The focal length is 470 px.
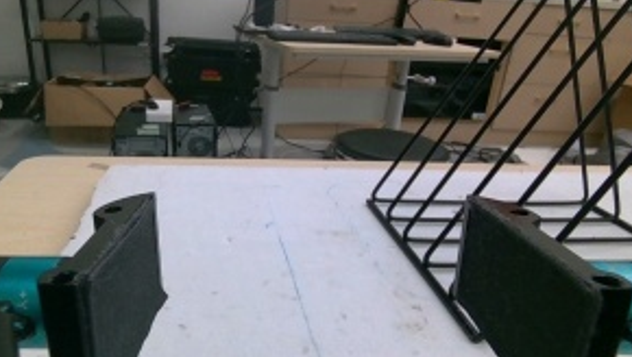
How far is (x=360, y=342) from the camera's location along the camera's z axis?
21.8 cm

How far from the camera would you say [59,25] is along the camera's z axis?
2.626 meters

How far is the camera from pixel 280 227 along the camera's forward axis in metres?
0.317

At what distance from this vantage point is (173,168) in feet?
1.319

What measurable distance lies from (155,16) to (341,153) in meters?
1.949

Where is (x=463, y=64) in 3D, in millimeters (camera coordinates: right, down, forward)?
(826, -648, 2829)

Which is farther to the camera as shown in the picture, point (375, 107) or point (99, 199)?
point (375, 107)

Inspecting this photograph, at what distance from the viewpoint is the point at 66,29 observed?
2638mm

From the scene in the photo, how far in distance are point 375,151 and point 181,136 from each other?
0.744 m

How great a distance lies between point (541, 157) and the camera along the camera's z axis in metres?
2.752

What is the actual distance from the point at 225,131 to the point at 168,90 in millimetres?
416

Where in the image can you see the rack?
(567, 127)

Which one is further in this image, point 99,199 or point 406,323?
point 99,199

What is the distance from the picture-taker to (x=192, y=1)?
2.893 m

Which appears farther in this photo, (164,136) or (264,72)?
(264,72)

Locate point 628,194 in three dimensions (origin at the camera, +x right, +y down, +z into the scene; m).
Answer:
(0.277, 0.015, 0.453)

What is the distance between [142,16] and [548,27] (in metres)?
2.380

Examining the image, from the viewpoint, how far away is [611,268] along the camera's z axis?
0.081 meters
